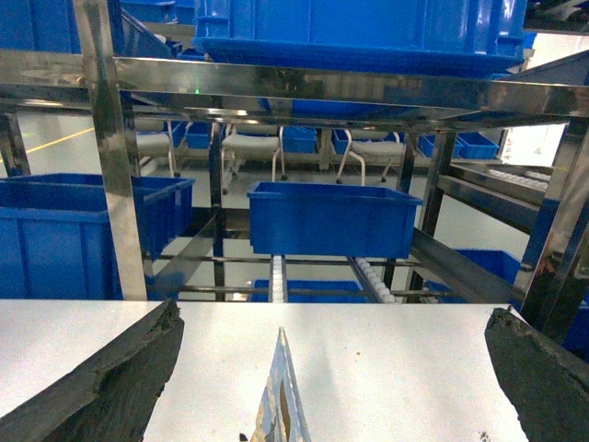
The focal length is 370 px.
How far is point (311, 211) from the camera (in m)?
0.99
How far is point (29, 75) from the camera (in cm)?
44.3
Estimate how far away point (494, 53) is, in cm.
44.5
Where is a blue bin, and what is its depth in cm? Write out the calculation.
Position in the image: (297, 218)
Opposite edges: (251, 217), (413, 222)
Size in the image = sqrt((413 - 251)**2 + (222 - 217)**2) = 162 px
Physical size ~ 44.4 cm
Distance from the camera = focal length * physical size / size in the image = 370 * 44.4 / 162 = 101.4 cm
